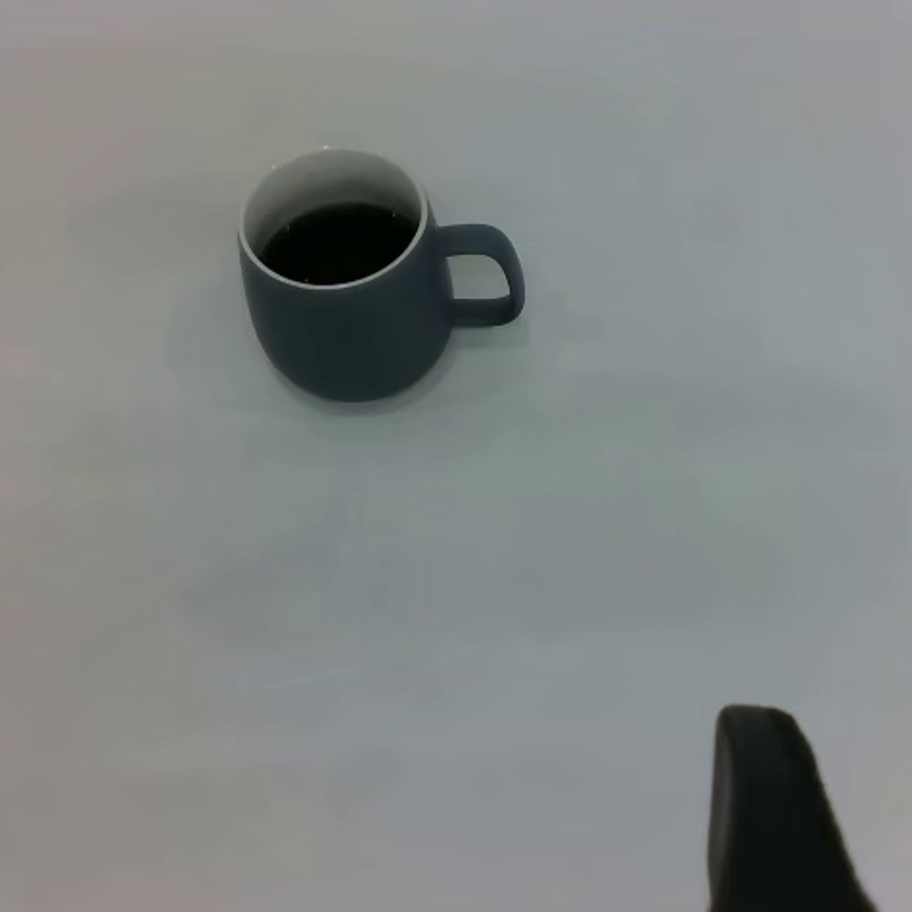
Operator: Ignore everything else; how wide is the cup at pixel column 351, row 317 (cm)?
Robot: approx. 9.0 cm
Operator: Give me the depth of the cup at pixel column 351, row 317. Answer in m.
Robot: approx. 0.459 m
